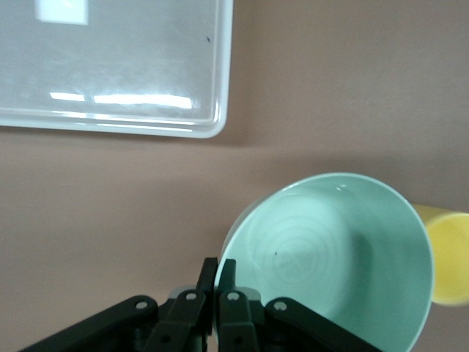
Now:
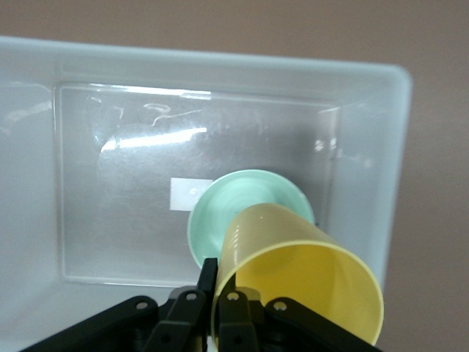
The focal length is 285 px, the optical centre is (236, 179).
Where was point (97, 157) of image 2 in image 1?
out of view
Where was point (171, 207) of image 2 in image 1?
[37, 17]
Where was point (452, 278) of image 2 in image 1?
[373, 112]
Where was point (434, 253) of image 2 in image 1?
[351, 80]
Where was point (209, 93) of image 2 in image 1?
out of view
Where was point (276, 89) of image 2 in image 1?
out of view
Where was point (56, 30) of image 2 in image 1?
out of view
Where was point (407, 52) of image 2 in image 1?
out of view
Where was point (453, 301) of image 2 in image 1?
[375, 141]
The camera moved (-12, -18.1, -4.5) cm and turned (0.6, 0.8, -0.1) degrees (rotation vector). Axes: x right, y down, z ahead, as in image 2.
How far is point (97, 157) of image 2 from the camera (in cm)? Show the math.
In image 1: out of view, so can't triangulate
Estimated depth ~ 30.0 cm
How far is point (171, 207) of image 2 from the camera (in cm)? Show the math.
In image 1: (37, 17)
Lens distortion: small
Without the rotation = (37, 17) rotated by (-0.6, -0.8, 0.1) degrees = (33, 19)
Parallax in y = 19 - 207 = -188 px
Pixels from centre = 19 - 179 = -160 px
Depth = (focal length * move down - pixels from centre * move ahead) / parallax = (285 * (-18.1) - (-160) * (-4.5)) / (-188) = (-5158.5 - 720) / (-188) = -5878.5 / (-188) = 31.3 cm
